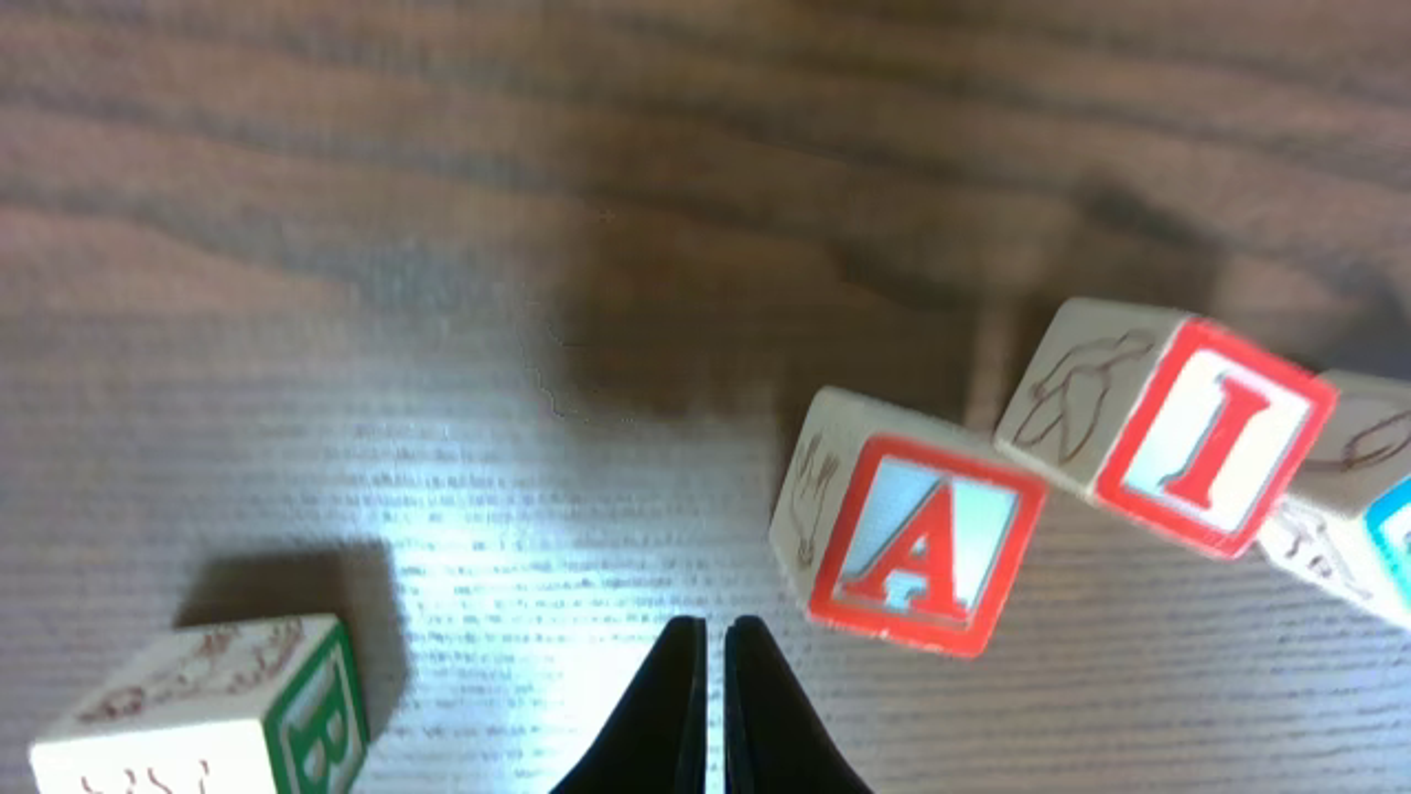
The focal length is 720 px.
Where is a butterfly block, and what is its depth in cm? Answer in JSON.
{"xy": [1162, 417], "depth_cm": 10.2}
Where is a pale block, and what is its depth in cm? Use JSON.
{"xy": [228, 713], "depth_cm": 10.0}
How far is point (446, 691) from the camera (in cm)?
13.3
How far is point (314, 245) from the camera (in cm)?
11.4
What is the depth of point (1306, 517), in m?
0.120
